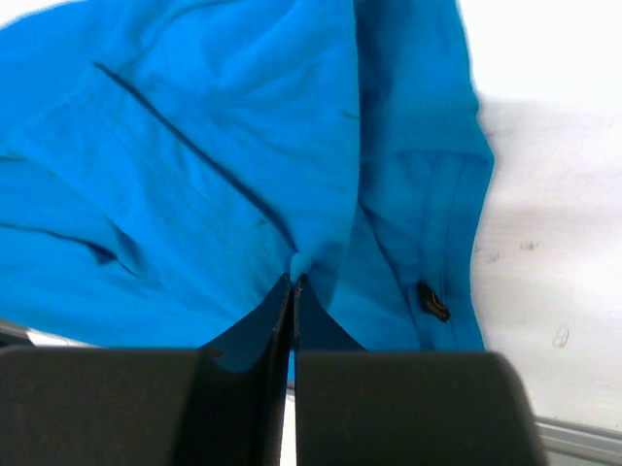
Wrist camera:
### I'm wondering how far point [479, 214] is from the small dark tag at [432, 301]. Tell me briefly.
Around 4.8 centimetres, point to point.

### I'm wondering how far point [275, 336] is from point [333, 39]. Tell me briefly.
Around 11.0 centimetres, point to point.

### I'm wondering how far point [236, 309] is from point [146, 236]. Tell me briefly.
Around 6.8 centimetres, point to point.

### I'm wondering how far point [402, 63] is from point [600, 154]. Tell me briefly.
Around 7.8 centimetres, point to point.

